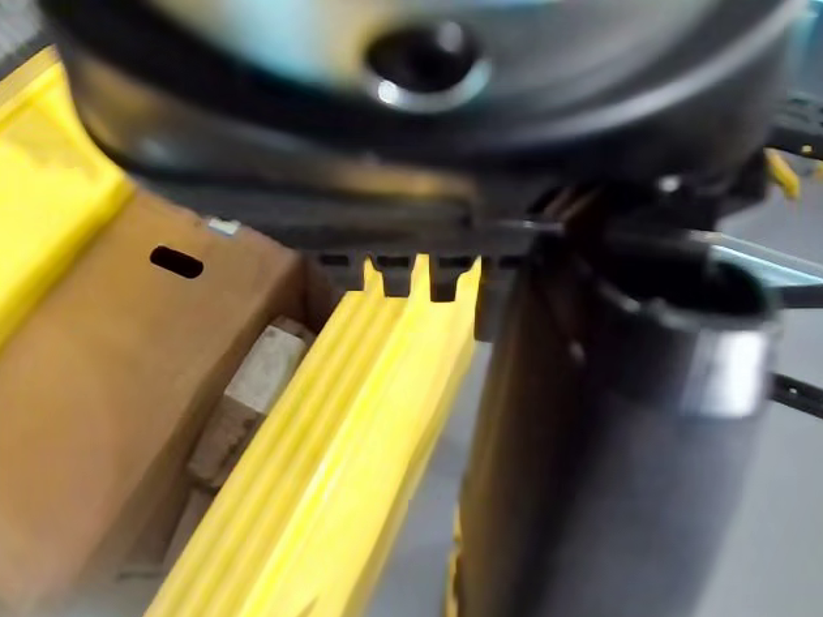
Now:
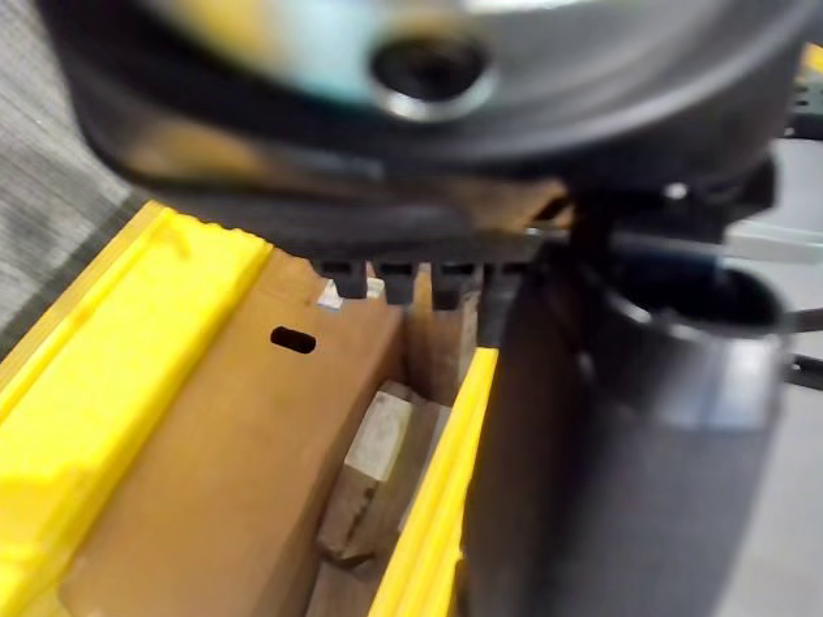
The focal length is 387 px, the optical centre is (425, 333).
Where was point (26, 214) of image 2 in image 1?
out of view
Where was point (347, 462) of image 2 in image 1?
[227, 393]
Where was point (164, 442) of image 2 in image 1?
[15, 361]
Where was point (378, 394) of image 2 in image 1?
[269, 328]
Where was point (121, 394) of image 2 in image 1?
out of view
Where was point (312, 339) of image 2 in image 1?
[199, 264]
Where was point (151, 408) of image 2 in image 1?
[0, 321]
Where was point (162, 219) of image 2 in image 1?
[24, 102]
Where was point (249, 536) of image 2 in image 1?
[108, 462]
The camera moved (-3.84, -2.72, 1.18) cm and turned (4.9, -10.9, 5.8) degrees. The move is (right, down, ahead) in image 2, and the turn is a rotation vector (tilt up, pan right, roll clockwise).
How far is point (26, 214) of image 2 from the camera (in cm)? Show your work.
Match in image 1: out of view, so can't triangulate
Depth by eye: about 52.7 cm
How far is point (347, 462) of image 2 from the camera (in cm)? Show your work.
Match in image 1: (227, 393)
Lens distortion: small
Corrected for the turn = (227, 393) rotated by (-4.9, 10.9, -5.8) degrees = (318, 437)
Parallax in x = 318 - 347 = -29 px
Pixels from centre = 318 - 425 = -107 px
Depth = (focal length * move right - pixels from centre * move ahead) / parallax = (387 * (-3.84) - (-107) * 1.18) / (-29) = (-1486.08 - (-126.26)) / (-29) = -1359.82 / (-29) = 46.9 cm
